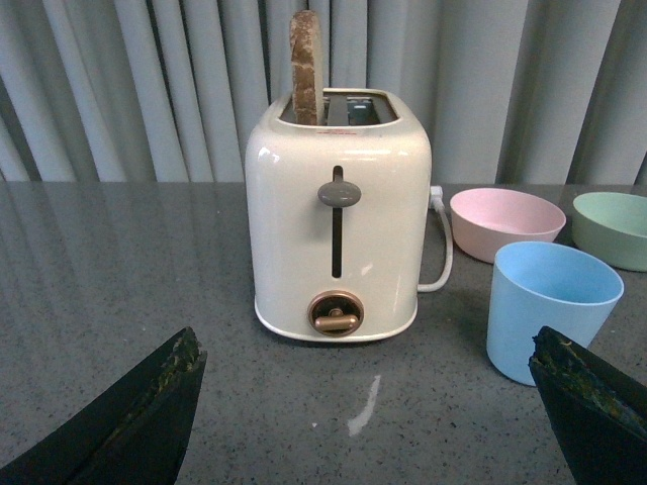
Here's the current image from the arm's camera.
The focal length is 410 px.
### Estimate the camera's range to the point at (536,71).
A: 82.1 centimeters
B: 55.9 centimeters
B: 55.9 centimeters

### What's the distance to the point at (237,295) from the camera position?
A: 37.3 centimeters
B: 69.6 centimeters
A: 37.3 centimeters

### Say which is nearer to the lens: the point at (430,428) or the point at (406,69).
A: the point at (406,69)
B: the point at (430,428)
B: the point at (430,428)

